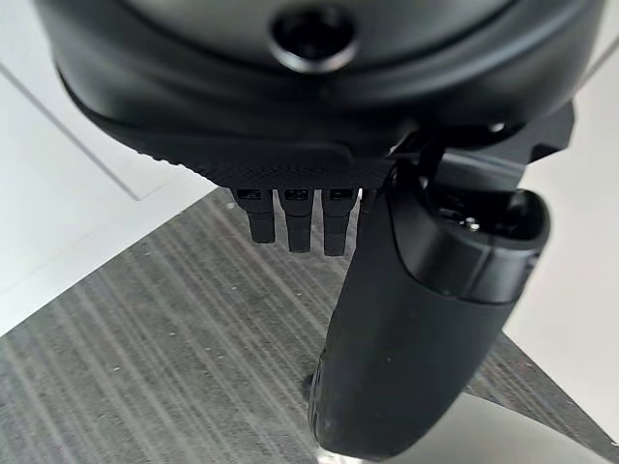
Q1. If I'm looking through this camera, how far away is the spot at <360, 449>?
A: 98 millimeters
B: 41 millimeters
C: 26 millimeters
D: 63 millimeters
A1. A

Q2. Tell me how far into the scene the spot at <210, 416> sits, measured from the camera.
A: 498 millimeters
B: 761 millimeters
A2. A

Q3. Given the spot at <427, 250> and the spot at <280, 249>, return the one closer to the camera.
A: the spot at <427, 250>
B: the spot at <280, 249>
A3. A

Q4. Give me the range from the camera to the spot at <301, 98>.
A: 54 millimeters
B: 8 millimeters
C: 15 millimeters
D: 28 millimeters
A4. A

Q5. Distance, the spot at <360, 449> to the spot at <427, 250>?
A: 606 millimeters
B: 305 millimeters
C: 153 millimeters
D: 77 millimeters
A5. D

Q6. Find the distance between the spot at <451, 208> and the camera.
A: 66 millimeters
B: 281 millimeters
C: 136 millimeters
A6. A

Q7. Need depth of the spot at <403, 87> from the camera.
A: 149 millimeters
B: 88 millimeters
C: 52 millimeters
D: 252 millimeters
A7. C

